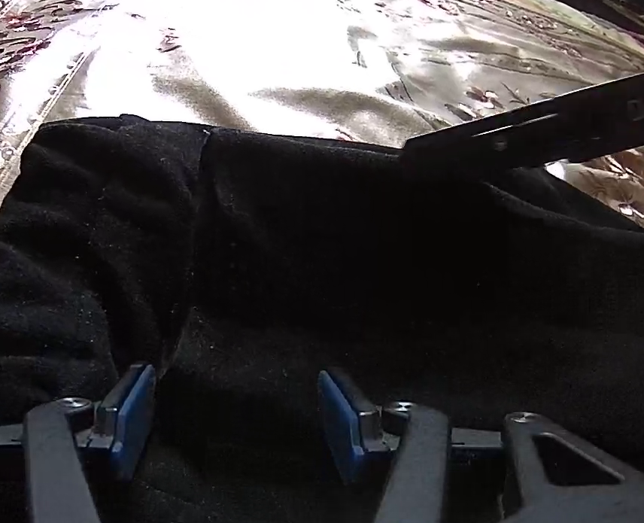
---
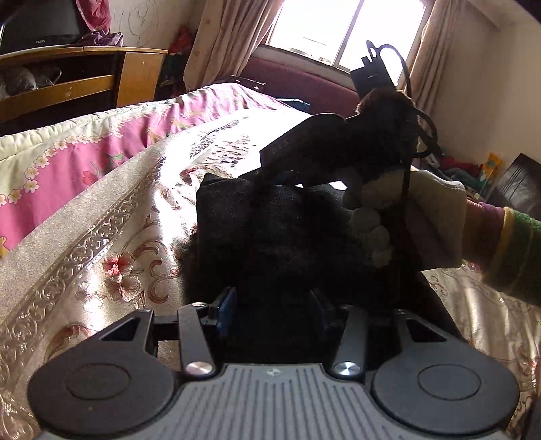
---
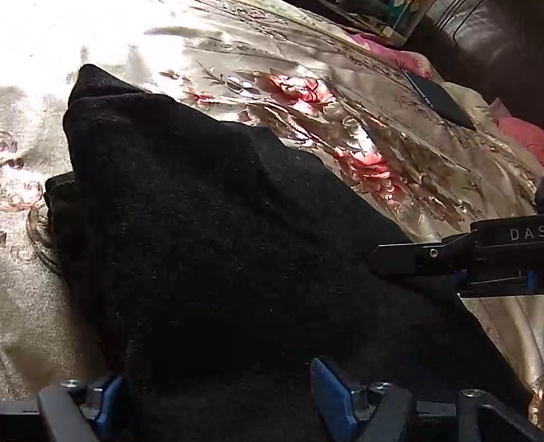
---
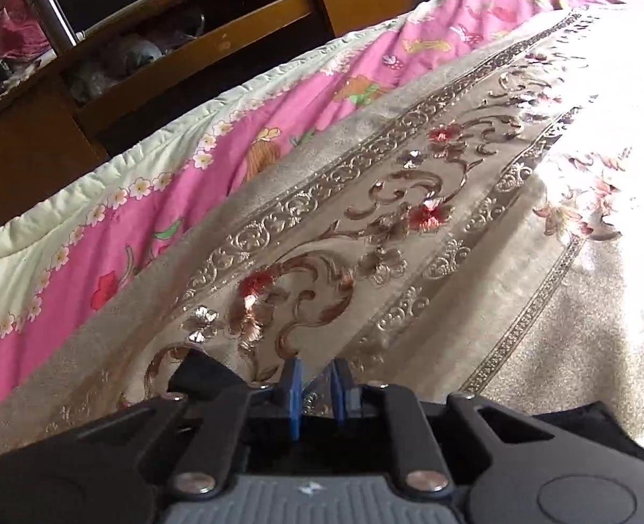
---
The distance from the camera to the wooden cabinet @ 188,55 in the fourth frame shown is 29 inches.
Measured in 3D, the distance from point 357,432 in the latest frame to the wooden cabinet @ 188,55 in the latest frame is 34 inches.
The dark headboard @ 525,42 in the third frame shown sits 49 inches from the camera.
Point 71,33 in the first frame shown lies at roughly 14 inches from the camera.
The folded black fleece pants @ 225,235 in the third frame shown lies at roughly 7 inches from the camera.
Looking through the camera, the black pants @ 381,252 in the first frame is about 8 inches away.
